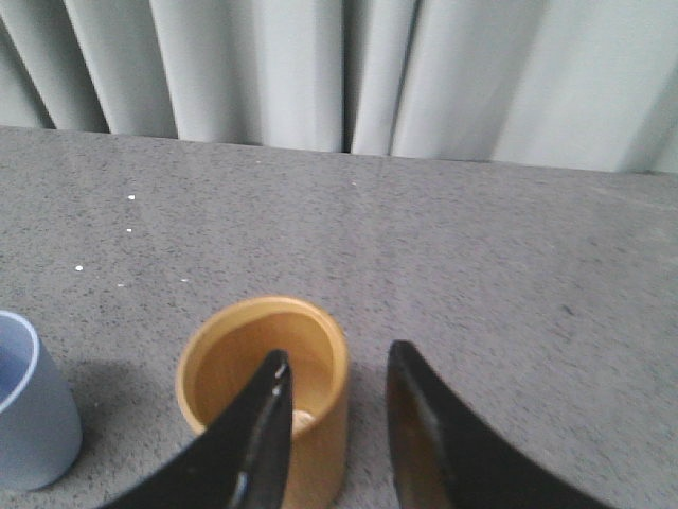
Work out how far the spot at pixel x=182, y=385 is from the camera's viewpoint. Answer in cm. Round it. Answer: 24 cm
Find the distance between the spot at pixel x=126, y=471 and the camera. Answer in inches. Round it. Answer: 13 in
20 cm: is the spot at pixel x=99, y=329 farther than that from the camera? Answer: yep
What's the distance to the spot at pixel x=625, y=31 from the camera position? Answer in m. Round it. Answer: 0.46 m
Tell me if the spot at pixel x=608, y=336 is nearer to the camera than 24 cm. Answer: nope
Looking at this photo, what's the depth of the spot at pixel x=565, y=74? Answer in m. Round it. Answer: 0.51 m
